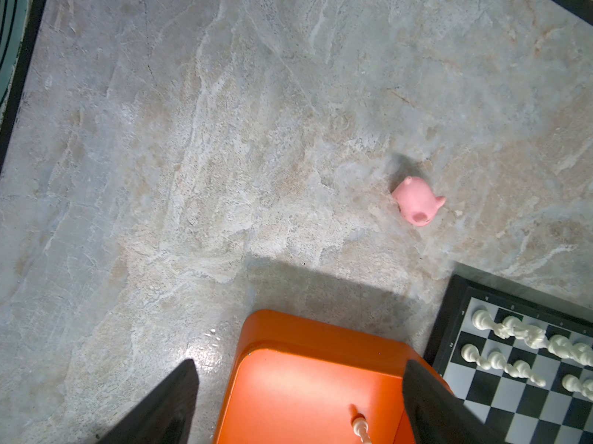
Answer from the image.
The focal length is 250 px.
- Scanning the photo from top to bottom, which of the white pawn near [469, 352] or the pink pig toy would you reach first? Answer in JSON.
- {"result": "the pink pig toy"}
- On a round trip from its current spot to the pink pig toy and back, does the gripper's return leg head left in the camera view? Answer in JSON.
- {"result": "yes"}
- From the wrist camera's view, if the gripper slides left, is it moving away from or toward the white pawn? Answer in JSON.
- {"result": "away from"}
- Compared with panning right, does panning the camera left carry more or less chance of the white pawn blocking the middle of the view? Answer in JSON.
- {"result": "less"}
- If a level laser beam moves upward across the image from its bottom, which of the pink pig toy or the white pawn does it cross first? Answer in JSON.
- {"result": "the white pawn"}
